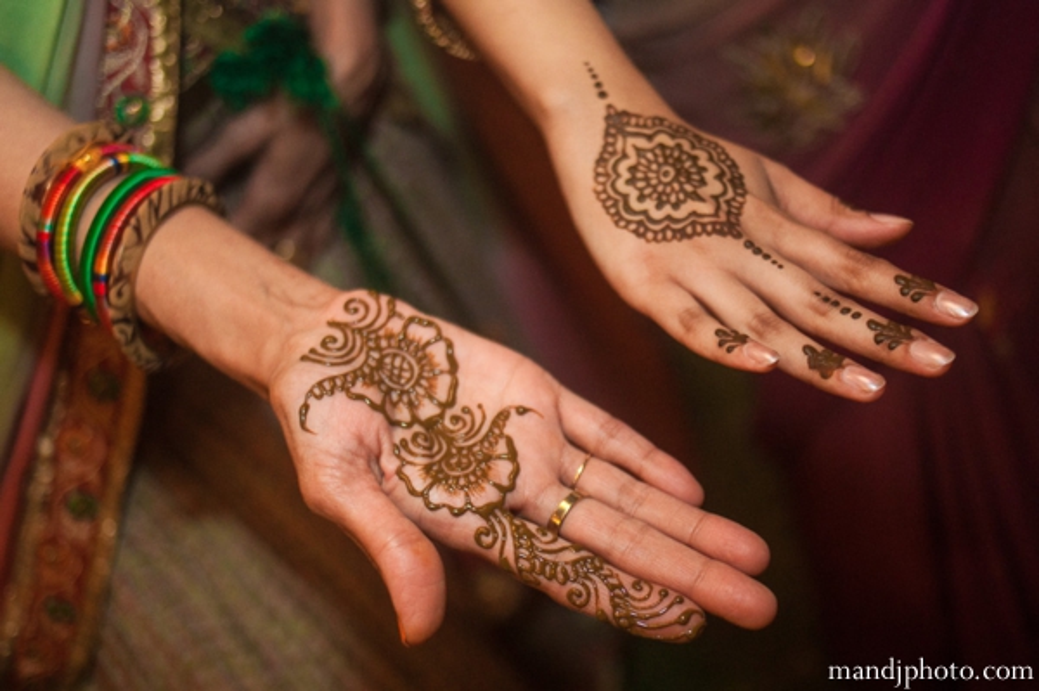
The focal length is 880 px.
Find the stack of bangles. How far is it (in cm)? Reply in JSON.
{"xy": [108, 234], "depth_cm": 31.8}
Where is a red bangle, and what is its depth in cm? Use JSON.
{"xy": [113, 243], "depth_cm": 31.7}
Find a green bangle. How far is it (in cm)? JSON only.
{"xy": [103, 226], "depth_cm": 31.8}
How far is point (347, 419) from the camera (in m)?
0.294
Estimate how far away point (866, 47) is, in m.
0.388
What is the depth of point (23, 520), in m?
0.357
